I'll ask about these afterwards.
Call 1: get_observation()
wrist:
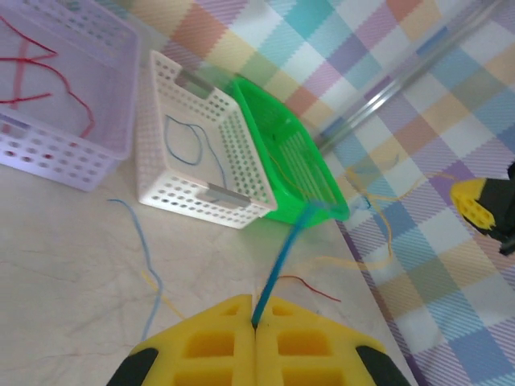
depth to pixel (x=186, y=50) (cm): 67.6
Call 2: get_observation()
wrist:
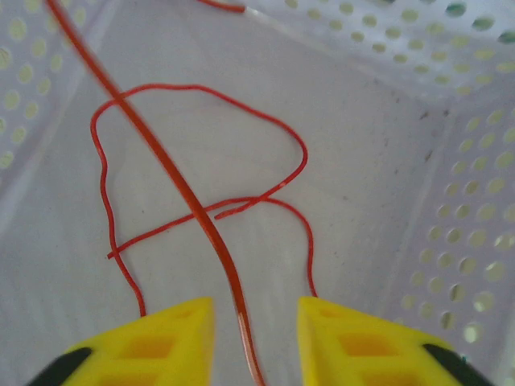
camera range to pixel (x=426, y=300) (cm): 16.9
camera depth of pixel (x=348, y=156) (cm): 20.5
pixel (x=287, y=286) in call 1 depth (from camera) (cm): 54.7
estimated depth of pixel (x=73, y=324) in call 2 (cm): 18.4
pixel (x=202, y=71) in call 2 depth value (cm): 19.8
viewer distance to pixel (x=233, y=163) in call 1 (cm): 62.1
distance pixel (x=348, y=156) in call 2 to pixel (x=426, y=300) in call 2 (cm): 9.5
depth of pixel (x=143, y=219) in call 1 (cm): 41.6
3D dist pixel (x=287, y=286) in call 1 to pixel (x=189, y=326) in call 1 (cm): 49.7
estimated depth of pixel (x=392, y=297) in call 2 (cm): 19.5
